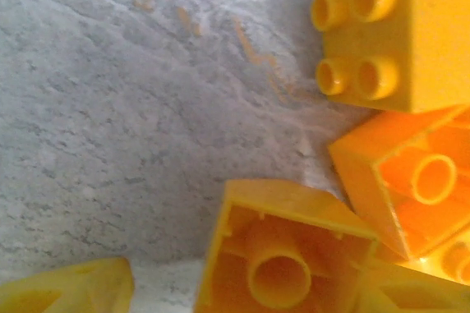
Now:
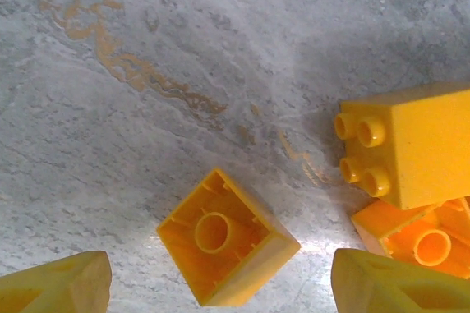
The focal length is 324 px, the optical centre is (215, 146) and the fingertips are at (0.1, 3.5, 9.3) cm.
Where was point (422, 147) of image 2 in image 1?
[449, 15]
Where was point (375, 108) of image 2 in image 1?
out of view
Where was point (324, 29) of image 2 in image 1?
out of view
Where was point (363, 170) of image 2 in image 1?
[358, 61]
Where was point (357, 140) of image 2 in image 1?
[345, 28]
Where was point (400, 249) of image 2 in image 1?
[396, 182]
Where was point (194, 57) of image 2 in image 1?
out of view
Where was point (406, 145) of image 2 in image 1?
[427, 9]
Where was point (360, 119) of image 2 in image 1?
out of view
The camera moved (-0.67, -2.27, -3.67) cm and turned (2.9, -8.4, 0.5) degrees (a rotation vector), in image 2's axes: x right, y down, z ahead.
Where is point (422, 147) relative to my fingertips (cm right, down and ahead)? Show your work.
Match in image 1: (449, 15)
Lens distortion: small
Corrected for the turn = (449, 15) rotated by (-2.9, 8.4, -0.5) degrees = (523, 16)
Disparity in y = 16 − 147 = -131 px
Pixels from centre = 16 − 146 = -130 px
Depth = (focal length × move down − pixels from centre × move ahead) / disparity = (324 × (-2.27) − (-130) × (-3.67)) / (-131) = (-735.48 − 477.1) / (-131) = -1212.58 / (-131) = 9.3 cm
Right of the camera = (x − centre x) × depth / focal length = (422 − 215) × 9.3 / 324 = 5.9 cm
Down from the camera = (y − centre y) × depth / focal length = (147 − 146) × 9.3 / 324 = 0.0 cm
From the fingertips = (right, down, depth) − fingertips = (5.9, 0.0, 9.3) − (0.1, 3.5, 9.3) = (5.8, -3.5, 0.0) cm
Between the fingers? no
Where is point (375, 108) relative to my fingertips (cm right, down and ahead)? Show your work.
Match in image 1: out of view, so can't triangulate
Depth ≈ 9.6 cm
Right of the camera = (x − centre x) × depth / focal length = (375 − 215) × 9.6 / 324 = 4.7 cm
Down from the camera = (y − centre y) × depth / focal length = (108 − 146) × 9.6 / 324 = -1.1 cm
From the fingertips = (right, down, depth) − fingertips = (4.7, -1.1, 9.6) − (0.1, 3.5, 9.3) = (4.6, -4.6, 0.3) cm
Between the fingers? no
